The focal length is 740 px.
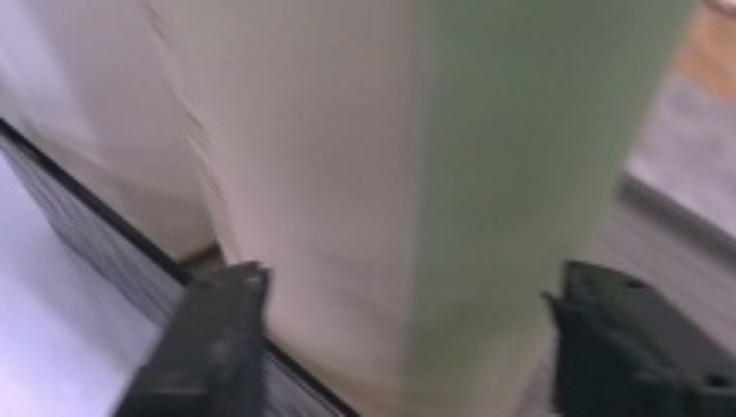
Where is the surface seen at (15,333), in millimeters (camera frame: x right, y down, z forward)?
(-114, 41, 231)

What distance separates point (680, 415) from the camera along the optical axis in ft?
0.231

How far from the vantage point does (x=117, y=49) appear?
172mm

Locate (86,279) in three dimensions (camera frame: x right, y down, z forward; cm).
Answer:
(-9.4, 2.4, 24.3)

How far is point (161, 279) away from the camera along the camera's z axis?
16.9 centimetres

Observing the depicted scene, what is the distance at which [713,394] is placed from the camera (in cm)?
6.9

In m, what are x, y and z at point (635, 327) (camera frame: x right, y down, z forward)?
(0.030, 0.014, 0.084)

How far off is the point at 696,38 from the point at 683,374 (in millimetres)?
167

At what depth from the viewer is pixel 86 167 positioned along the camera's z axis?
19.1 cm

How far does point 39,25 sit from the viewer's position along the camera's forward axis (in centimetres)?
15.9

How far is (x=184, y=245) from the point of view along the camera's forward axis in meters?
0.231

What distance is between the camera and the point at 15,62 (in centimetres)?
17.1

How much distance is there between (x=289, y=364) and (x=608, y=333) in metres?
0.075

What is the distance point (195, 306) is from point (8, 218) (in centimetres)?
19.9

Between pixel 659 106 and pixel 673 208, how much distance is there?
0.037 m

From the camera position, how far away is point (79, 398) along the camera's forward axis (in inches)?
8.60
